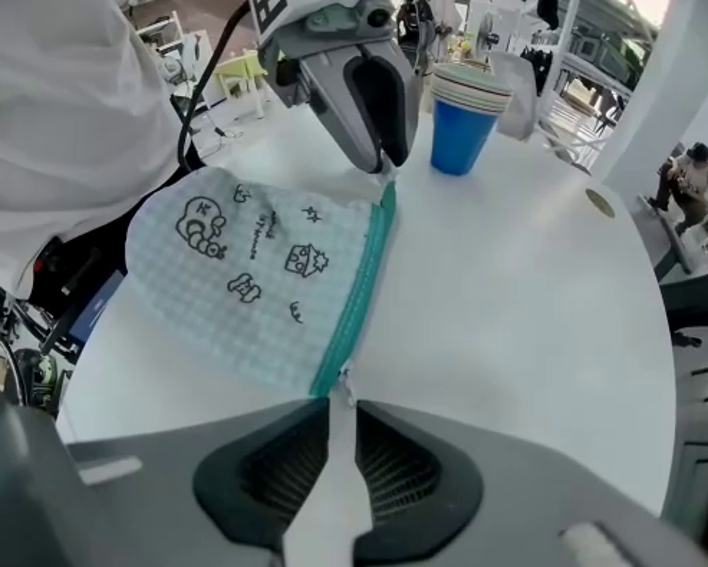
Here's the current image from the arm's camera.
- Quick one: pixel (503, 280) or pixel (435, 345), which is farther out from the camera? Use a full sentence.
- Of pixel (435, 345) and pixel (503, 280), the camera is farther from pixel (503, 280).
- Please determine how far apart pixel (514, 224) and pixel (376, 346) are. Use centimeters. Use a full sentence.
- The direct distance between pixel (514, 224) and pixel (376, 346) works out to 17.3 centimetres.
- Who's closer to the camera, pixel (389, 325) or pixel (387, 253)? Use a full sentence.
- The nearer to the camera, of pixel (389, 325) and pixel (387, 253), is pixel (389, 325).
